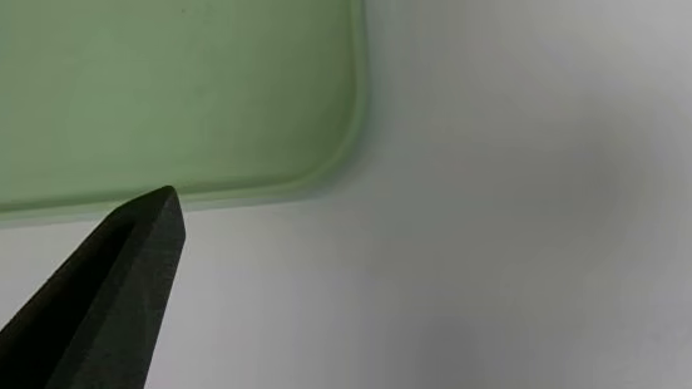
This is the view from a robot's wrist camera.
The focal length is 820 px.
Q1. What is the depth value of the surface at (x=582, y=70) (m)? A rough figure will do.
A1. The surface at (x=582, y=70) sits about 0.26 meters away.

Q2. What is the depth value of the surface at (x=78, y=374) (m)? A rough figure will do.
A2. The surface at (x=78, y=374) sits about 0.09 meters away.

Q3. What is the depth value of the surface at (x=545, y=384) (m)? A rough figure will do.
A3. The surface at (x=545, y=384) sits about 0.26 meters away.

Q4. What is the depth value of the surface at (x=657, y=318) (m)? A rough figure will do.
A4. The surface at (x=657, y=318) sits about 0.25 meters away.

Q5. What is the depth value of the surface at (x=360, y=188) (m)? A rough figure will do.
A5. The surface at (x=360, y=188) sits about 0.29 meters away.

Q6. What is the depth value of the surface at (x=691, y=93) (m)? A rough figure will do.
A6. The surface at (x=691, y=93) sits about 0.25 meters away.

